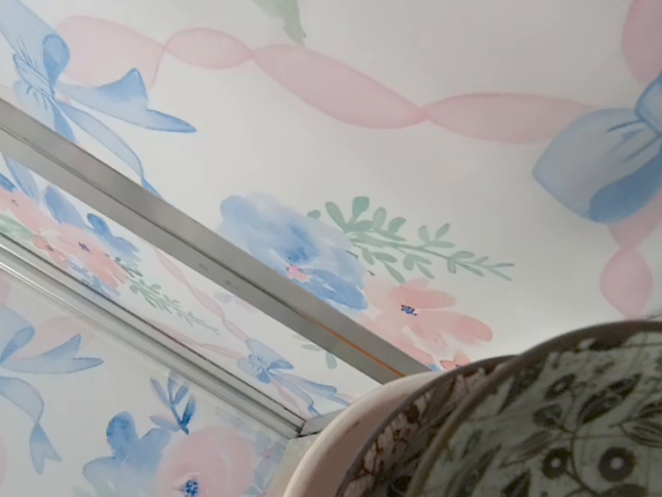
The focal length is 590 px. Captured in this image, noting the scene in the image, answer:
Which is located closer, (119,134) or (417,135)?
(417,135)

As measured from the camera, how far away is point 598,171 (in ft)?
0.893

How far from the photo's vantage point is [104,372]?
792 mm

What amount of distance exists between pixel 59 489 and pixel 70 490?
0.014 meters

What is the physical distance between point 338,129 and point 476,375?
0.212 m

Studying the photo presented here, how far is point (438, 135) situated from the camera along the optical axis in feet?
0.998

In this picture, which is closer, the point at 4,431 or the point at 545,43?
the point at 545,43

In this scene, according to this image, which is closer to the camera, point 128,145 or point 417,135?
point 417,135

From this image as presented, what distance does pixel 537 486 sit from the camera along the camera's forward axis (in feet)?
0.462

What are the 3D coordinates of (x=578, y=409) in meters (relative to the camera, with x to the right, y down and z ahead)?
(0.057, 0.036, 0.134)

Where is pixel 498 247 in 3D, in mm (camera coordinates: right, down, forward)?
(95, 2, 343)

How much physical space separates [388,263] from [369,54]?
0.156 metres

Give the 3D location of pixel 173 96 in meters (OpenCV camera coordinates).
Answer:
(-0.099, -0.086, 0.390)

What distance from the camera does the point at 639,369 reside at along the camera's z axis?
125 mm

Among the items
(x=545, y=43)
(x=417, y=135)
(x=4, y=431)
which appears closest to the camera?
(x=545, y=43)

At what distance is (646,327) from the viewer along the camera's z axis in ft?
0.391

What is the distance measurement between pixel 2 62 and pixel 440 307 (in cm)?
36.0

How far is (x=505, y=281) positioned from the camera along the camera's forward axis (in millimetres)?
363

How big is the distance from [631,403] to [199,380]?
733 millimetres

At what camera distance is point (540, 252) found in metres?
0.327

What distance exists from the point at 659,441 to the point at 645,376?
22mm

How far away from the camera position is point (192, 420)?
81.2 cm

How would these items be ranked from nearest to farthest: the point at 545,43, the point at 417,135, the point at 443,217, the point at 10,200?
the point at 545,43, the point at 417,135, the point at 443,217, the point at 10,200
